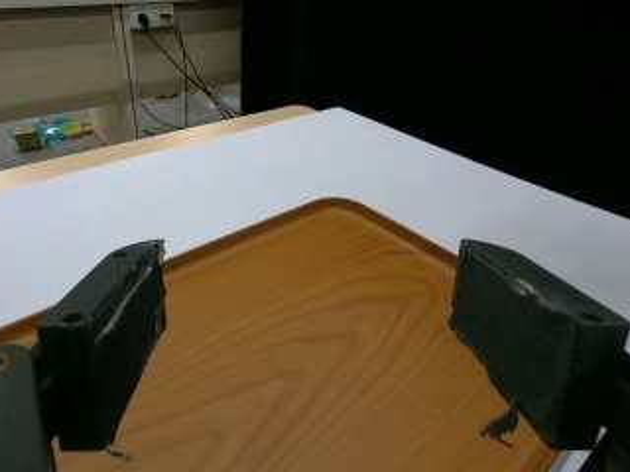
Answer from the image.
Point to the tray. (321, 325)
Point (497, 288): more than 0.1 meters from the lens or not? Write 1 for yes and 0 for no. 0
